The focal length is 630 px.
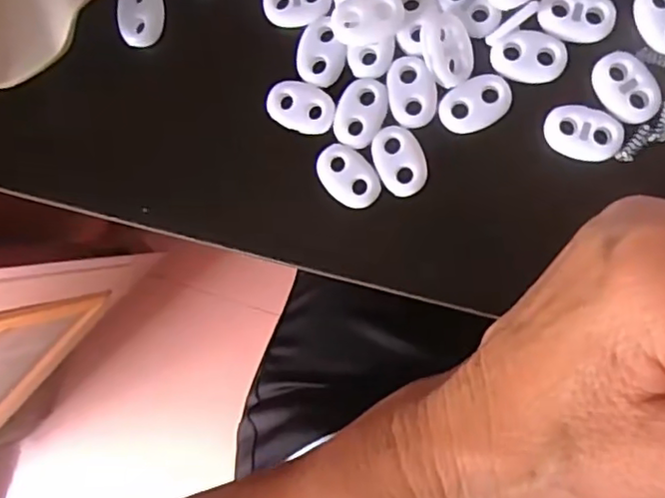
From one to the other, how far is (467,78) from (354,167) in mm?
45

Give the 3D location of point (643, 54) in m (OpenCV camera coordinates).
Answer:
(0.094, -0.059, 0.188)

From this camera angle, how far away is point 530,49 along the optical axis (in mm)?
191

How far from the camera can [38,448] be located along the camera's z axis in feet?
3.688

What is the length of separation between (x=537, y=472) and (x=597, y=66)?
0.121 meters

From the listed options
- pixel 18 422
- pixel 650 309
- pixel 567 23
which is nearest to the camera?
pixel 650 309

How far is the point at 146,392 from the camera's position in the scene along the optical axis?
121.5 centimetres

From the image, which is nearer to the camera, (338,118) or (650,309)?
(650,309)

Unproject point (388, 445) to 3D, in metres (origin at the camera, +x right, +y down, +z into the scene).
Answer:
(0.015, 0.051, 0.167)

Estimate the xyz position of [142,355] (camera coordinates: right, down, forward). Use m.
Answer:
(-0.345, 0.192, 1.157)

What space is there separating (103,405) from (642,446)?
1.184 meters

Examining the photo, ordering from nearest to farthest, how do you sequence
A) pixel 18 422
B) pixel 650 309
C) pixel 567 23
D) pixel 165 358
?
pixel 650 309 → pixel 567 23 → pixel 18 422 → pixel 165 358

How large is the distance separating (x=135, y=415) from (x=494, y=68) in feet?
3.862

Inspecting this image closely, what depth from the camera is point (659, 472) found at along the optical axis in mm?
119

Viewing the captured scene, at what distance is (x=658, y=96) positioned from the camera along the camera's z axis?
18.5cm

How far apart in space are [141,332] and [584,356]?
1055 millimetres

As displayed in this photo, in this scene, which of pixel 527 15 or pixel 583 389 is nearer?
pixel 583 389

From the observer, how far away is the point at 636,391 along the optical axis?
4.89 inches

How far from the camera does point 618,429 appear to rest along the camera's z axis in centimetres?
12.5

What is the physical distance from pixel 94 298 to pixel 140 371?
1.234ft

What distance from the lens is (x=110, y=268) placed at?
2.789ft

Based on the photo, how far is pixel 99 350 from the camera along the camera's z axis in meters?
1.086

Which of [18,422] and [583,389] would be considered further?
[18,422]
